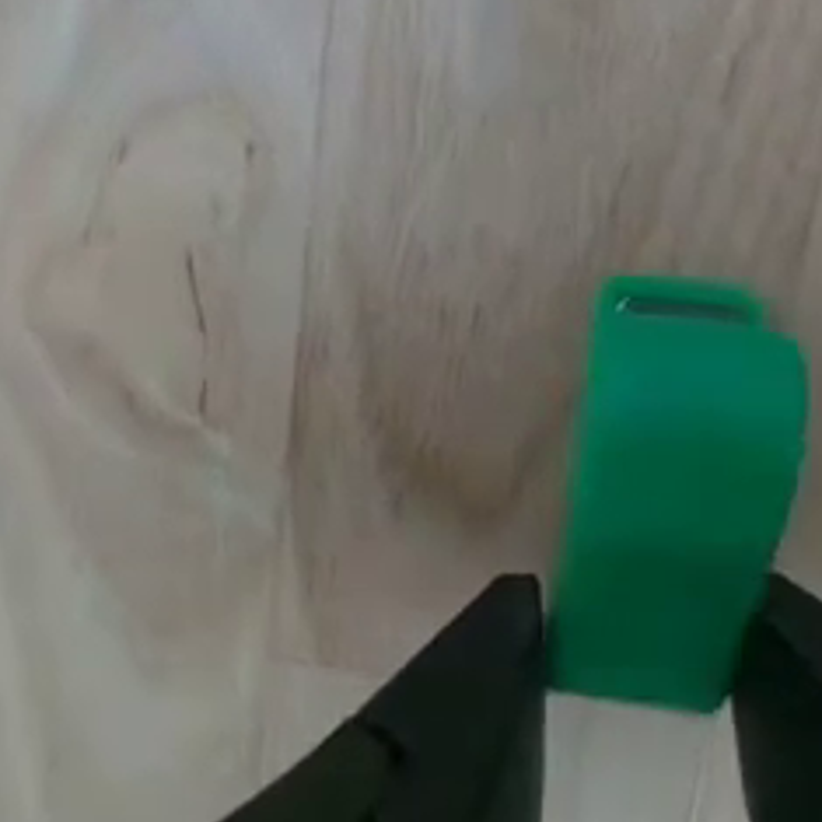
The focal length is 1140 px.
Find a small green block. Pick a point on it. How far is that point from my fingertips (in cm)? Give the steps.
Where the fingertips would meet: pixel (631, 612), depth ~ 11.0 cm
Small green block: pixel (694, 407), depth ~ 9.0 cm
Ahead = object depth - fingertip depth = 9.0 - 11.0 = -2.0 cm
Right of the fingertips ~ 0.3 cm
Down from the fingertips ~ -2.0 cm
Distance = sqrt(ahead**2 + right**2 + down**2) = sqrt((-2.0)**2 + 0.3**2 + (-2.0)**2) = 2.8 cm
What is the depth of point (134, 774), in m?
0.127
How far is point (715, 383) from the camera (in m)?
0.090
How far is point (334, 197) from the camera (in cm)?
10.9
